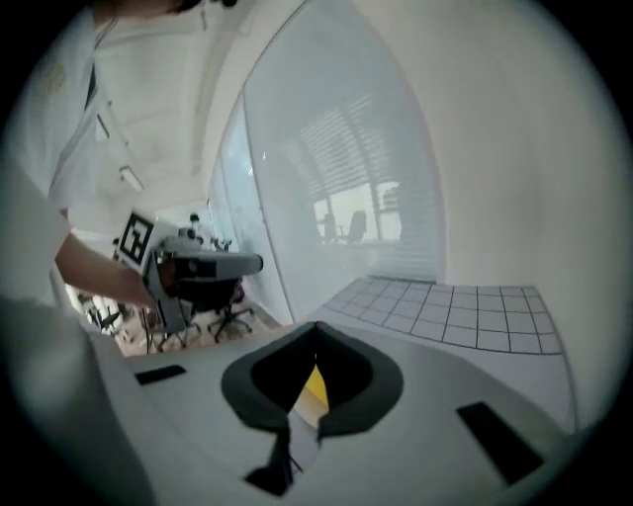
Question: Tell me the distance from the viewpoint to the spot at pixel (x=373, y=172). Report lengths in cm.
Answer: Maybe 43.5 cm.

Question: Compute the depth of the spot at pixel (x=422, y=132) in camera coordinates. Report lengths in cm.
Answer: Roughly 28.7 cm.

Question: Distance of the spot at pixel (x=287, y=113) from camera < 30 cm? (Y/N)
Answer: N.

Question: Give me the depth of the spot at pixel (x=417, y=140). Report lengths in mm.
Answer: Estimated at 305 mm.

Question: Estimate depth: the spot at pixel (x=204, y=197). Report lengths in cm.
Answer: The camera is 295.0 cm from the spot at pixel (x=204, y=197).

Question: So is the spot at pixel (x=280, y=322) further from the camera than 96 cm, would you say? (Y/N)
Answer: Y.

